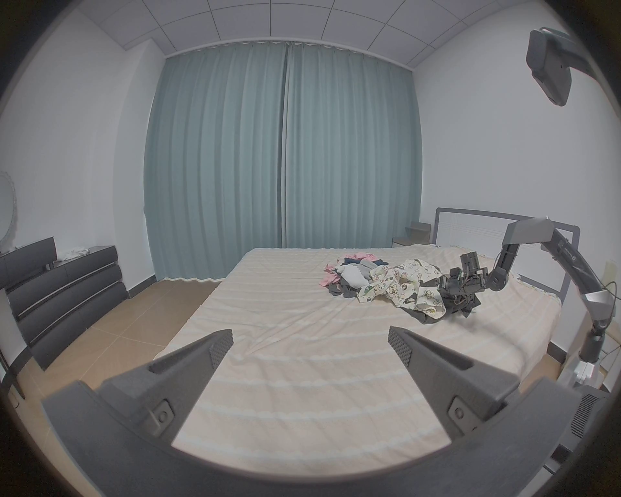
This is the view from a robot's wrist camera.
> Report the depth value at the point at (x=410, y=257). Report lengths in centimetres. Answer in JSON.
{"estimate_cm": 126.4}
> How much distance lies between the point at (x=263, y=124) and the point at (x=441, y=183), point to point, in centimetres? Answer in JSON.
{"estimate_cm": 202.4}
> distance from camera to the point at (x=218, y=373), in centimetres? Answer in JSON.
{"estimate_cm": 30.0}
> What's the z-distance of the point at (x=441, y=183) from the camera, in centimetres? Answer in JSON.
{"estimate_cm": 150.7}
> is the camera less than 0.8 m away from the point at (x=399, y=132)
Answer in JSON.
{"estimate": false}
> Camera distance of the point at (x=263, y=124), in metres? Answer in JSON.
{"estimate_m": 1.432}
